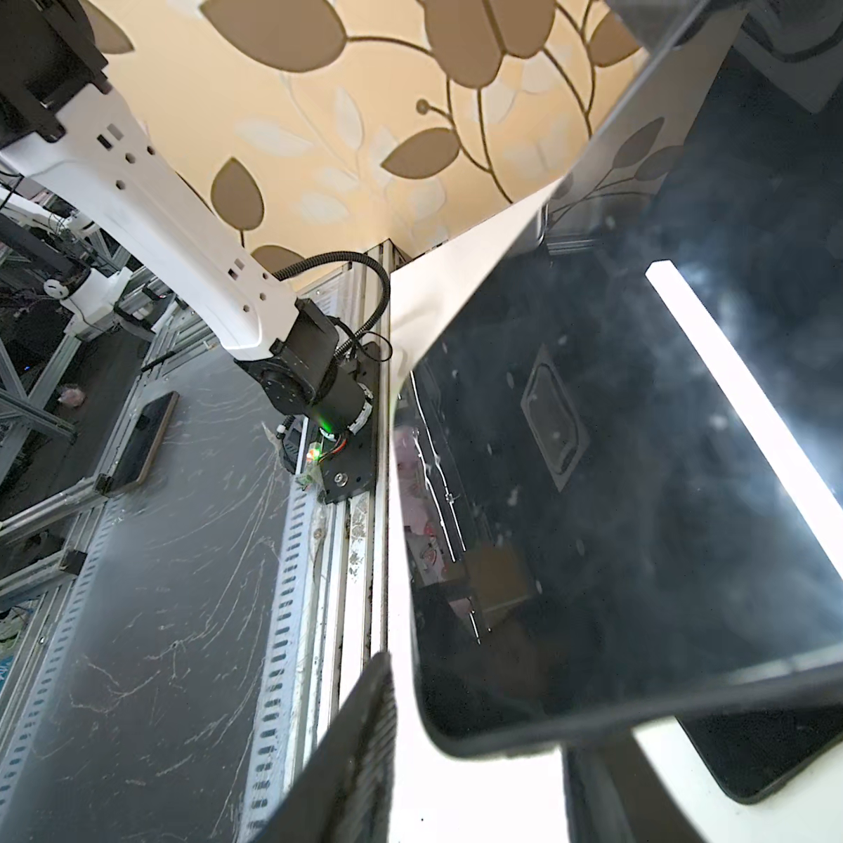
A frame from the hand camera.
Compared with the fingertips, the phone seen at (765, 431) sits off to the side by 1.2 inches right.
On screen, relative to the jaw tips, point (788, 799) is lower.
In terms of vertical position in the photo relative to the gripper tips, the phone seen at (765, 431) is further up.
